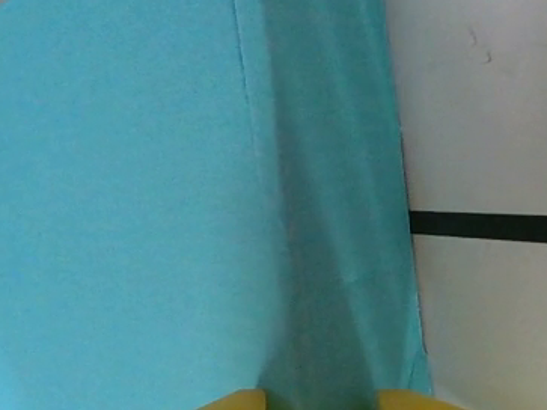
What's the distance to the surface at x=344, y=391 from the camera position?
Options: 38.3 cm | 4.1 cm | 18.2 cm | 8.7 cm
8.7 cm
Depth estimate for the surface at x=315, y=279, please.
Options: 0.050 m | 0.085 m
0.085 m
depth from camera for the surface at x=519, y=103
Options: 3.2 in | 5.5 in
3.2 in
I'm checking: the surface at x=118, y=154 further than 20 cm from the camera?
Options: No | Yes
No
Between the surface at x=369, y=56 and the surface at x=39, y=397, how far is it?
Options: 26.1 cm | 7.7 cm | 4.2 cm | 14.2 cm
14.2 cm
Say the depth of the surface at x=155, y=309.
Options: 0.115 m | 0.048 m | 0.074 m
0.115 m
